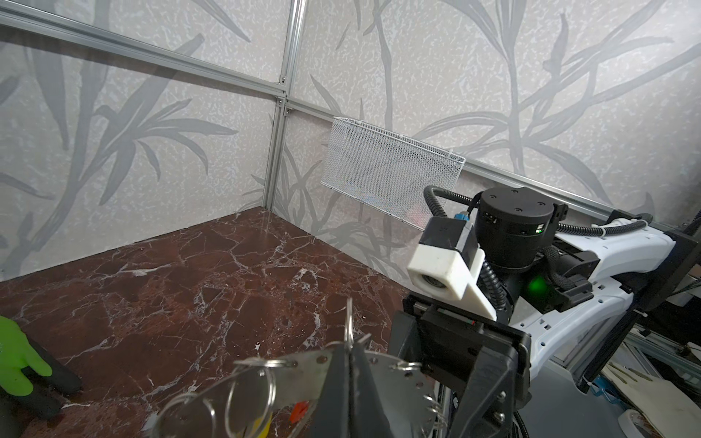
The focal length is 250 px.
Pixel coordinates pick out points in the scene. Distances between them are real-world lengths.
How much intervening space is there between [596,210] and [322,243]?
2.284ft

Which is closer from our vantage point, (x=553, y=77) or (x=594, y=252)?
(x=594, y=252)

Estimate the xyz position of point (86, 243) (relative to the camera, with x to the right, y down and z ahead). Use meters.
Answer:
(-0.550, 0.049, 0.514)

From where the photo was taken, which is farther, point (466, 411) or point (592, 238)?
point (592, 238)

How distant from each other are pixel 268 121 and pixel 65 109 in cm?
47.8

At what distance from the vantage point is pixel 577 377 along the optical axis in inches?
23.24

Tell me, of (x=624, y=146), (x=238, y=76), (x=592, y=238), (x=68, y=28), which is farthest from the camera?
(x=238, y=76)

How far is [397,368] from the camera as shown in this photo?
0.105 metres

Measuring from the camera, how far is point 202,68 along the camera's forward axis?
563mm

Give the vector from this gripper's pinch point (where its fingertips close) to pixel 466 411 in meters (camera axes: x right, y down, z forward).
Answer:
(0.075, 0.063, 0.061)

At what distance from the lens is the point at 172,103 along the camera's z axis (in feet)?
1.832

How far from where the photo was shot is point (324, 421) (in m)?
0.061

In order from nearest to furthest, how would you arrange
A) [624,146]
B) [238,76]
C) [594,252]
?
[594,252] → [624,146] → [238,76]

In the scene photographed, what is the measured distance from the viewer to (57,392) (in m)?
0.311

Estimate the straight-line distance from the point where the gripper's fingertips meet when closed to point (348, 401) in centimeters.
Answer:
2.6

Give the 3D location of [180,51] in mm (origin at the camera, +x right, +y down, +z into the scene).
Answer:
(-366, -338, 532)

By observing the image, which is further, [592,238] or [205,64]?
[205,64]

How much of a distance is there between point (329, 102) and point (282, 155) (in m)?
0.253

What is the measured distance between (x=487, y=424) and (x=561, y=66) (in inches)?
26.13

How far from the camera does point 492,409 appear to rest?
6.92 inches

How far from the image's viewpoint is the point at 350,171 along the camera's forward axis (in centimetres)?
75.4

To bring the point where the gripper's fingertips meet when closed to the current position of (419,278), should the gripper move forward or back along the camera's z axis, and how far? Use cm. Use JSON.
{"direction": "forward", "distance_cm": 8.0}

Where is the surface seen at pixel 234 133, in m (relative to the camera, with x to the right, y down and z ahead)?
(-0.340, -0.236, 0.731)

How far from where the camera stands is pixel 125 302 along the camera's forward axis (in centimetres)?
44.1

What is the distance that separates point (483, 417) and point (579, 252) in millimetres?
222

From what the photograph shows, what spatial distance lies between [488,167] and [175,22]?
2.483ft

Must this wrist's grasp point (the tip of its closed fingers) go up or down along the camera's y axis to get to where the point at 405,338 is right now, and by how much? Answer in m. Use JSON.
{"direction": "down", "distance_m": 0.043}
